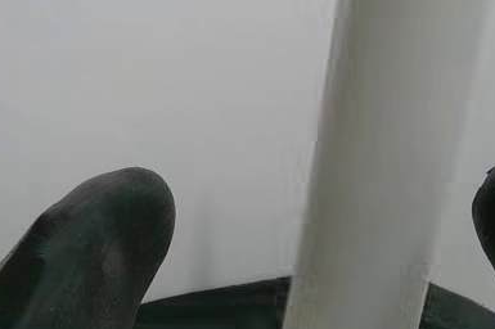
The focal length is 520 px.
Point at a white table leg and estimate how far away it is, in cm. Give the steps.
Pixel: (379, 175)
Edges: (317, 147), (450, 175)
Apparent span = √((450 − 317)² + (175 − 147)²) = 136 px
Physical span ≈ 2.1 cm
Depth = focal length × physical span ÷ apparent span = 520 × 2.1 ÷ 136 = 8.0 cm
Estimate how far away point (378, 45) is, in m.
0.077
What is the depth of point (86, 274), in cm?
6.7
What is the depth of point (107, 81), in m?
0.529
